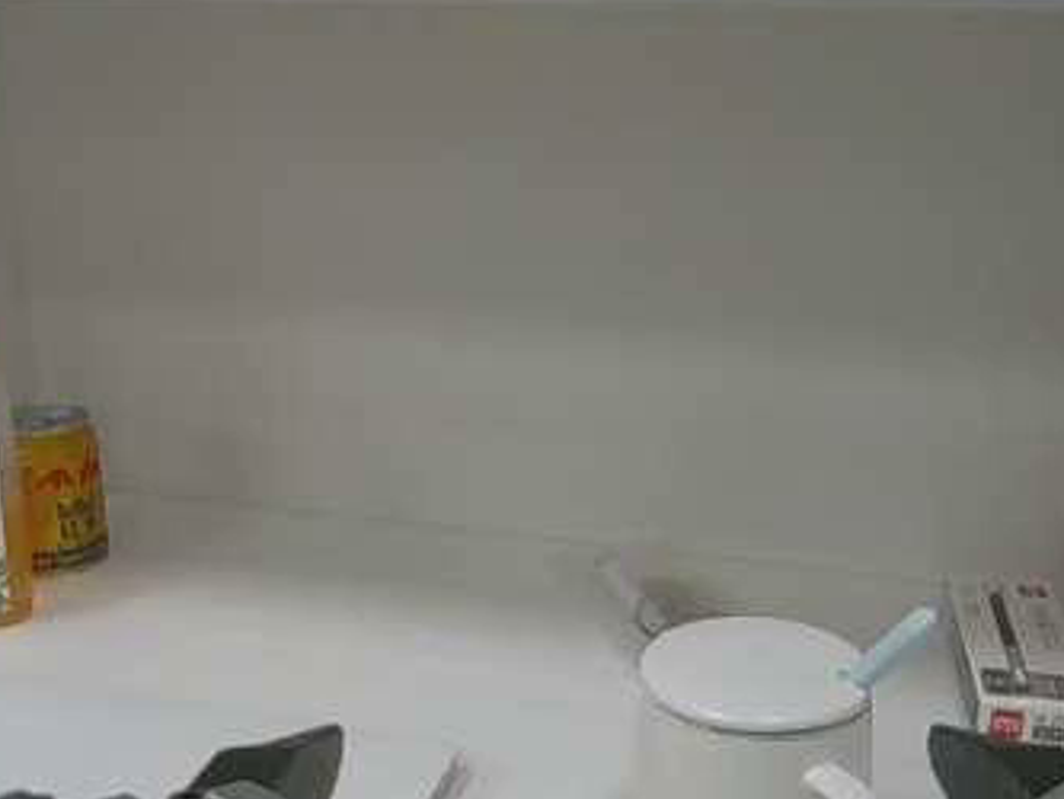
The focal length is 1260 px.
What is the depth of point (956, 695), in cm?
62.6
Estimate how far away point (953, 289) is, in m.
0.702
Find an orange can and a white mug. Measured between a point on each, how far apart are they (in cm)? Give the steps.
Orange can: pixel (52, 436), depth ≈ 72.0 cm
White mug: pixel (755, 730), depth ≈ 41.6 cm
Offset across the image ≈ 37.5 cm
Depth offset = 72.0 − 41.6 = 30.4 cm
Total distance = √(offset across the image² + depth offset²) = √(37.5² + 30.4²) = 48.3 cm
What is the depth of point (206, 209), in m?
0.801
